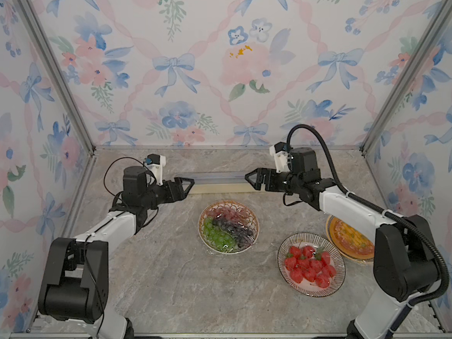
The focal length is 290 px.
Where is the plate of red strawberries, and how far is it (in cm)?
(311, 265), 87.1 cm
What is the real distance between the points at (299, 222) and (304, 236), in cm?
8.1
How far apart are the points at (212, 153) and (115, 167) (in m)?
0.401
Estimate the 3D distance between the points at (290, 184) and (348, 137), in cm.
61.3
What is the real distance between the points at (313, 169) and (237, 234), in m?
0.327
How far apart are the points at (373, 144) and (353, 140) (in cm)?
8.2
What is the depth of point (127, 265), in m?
0.911
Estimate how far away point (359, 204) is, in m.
0.592
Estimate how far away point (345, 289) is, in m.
0.870
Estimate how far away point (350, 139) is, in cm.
125.0
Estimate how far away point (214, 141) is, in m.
1.245
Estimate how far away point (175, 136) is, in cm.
122.9
